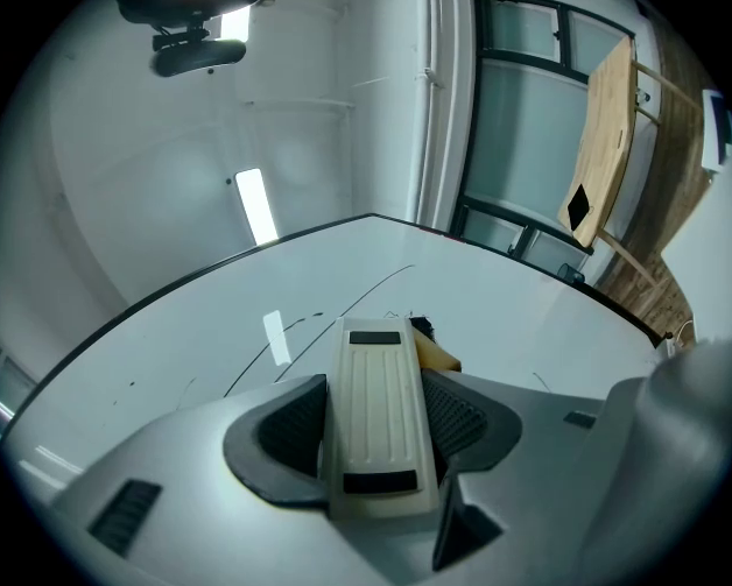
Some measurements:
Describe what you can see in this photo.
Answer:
A wide fisheye view looks past a grey gripper toward a glossy white surface with dark pen-like marks on it. Beyond it are pale walls, a bright strip light, dark-framed windows or panels, and a light wooden table on a brown wood-look floor. The table appears tilted in the view.
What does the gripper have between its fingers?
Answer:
A whitish whiteboard eraser
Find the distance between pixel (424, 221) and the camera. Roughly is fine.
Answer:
1.9m
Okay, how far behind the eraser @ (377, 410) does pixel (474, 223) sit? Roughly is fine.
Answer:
1.9m
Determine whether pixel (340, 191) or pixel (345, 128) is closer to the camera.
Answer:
Pixel (345, 128)
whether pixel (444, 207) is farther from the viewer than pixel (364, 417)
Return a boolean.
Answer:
True
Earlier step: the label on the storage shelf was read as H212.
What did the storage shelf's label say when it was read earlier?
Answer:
H212
